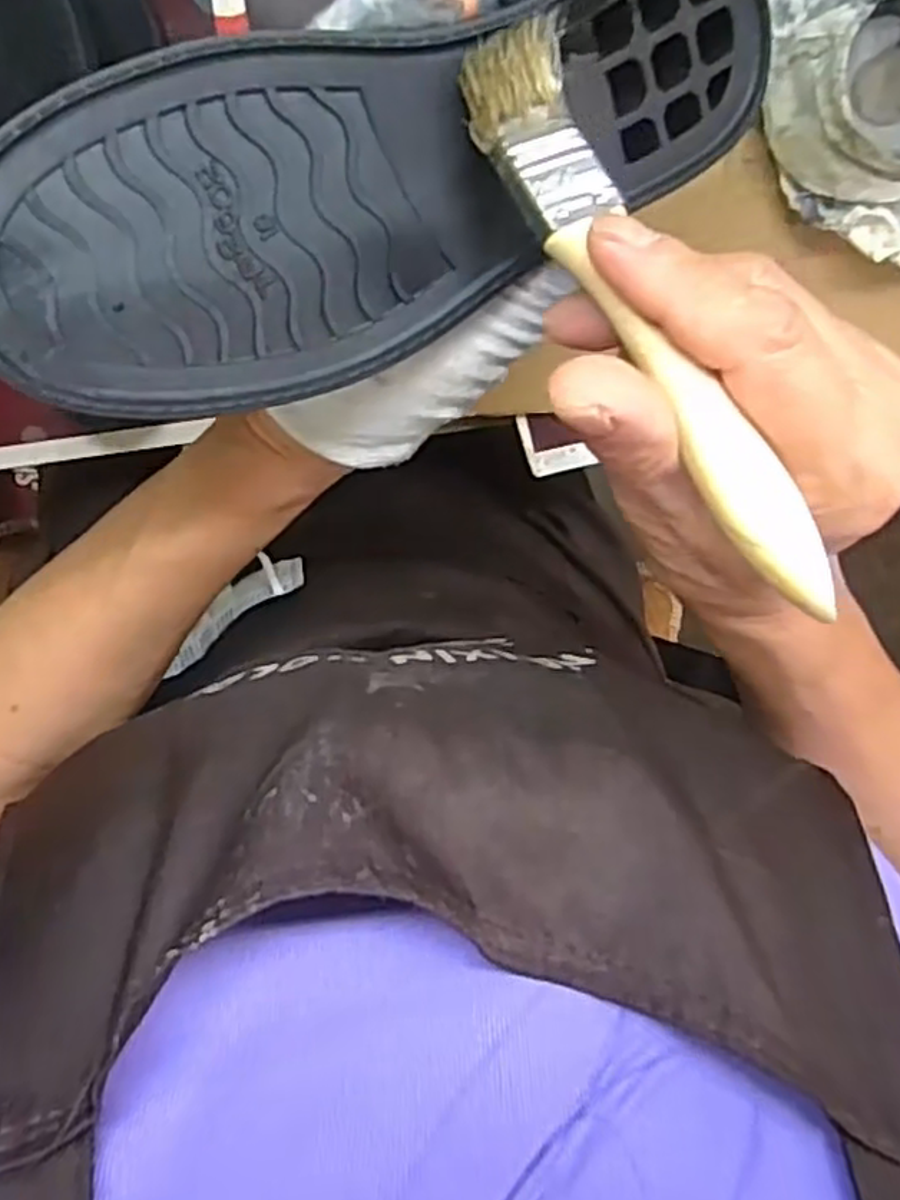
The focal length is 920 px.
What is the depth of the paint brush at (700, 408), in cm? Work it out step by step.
Opposite edges: (509, 26), (815, 620)
Real size across the view ≈ 14.4 cm
Apparent size = √((815 − 509)² + (620 − 26)²) = 668 px
Depth = focal length × real size / apparent size = 920 × 14.4 / 668 = 19.8 cm
